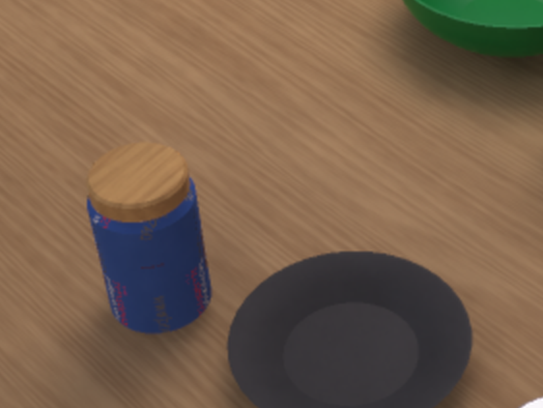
Question: The jar seen at (149, 236) is how far from the camera? Report lengths in centimetres.
Answer: 77.6

Question: the depth at the plate seen at (350, 343)? Report lengths in centimetres.
Answer: 81.4

Question: Measure the straight-line distance from the jar seen at (149, 236) to the plate seen at (350, 343). Report lengths in centimetres.
Answer: 14.5

Question: Tell me the distance from the viewpoint to pixel (225, 198). Report lengths in centimetres.
Answer: 93.2

Question: Between pixel (420, 372) and pixel (540, 57), which is nearer the lens?
Answer: pixel (420, 372)

Question: Taking depth into account, what's the distance between pixel (540, 57) and pixel (225, 198)? Report lengths in centimetres.
Answer: 29.5

